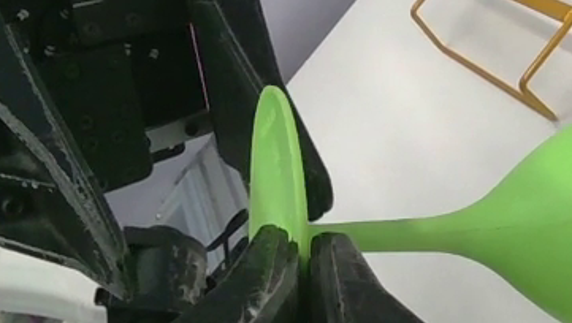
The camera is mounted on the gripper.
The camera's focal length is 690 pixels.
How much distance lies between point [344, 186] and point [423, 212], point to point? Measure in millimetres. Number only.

96

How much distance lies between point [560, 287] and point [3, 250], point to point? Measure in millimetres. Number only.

432

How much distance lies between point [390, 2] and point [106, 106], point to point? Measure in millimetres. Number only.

486

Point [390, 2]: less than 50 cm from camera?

No.

